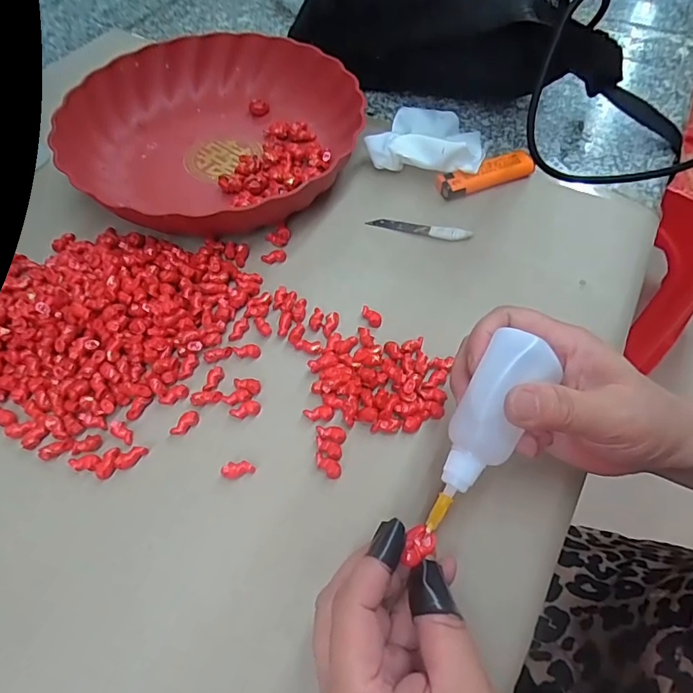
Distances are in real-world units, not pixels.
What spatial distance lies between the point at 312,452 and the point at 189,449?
74 mm

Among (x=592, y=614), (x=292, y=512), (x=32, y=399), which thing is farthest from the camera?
(x=592, y=614)

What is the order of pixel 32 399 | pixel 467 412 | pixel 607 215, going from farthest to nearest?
pixel 607 215, pixel 32 399, pixel 467 412

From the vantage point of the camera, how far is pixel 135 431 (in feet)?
0.936

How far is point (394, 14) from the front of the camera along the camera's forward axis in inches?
16.16

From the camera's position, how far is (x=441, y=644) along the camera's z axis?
0.600 feet

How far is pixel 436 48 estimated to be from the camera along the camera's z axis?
0.399 meters

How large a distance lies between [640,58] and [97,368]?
625 mm

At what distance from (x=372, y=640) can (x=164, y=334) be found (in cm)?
22.2

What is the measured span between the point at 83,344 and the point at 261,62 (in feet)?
1.112

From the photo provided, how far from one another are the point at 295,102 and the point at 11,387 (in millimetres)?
352

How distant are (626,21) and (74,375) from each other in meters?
0.714

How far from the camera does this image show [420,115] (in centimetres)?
43.8

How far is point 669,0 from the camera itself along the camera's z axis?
59.3 cm

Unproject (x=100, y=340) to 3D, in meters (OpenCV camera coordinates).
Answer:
(-0.158, -0.004, 0.302)

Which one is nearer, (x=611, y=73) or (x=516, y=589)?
(x=516, y=589)

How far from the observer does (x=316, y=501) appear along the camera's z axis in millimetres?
265

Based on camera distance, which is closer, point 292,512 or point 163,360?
point 292,512

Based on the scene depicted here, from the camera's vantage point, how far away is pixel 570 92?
1.555ft

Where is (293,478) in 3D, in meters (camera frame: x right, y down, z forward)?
(-0.030, 0.076, 0.271)

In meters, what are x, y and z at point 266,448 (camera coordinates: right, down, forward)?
(-0.048, 0.061, 0.280)

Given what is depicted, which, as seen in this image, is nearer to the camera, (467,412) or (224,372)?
(467,412)

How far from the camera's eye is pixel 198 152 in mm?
431
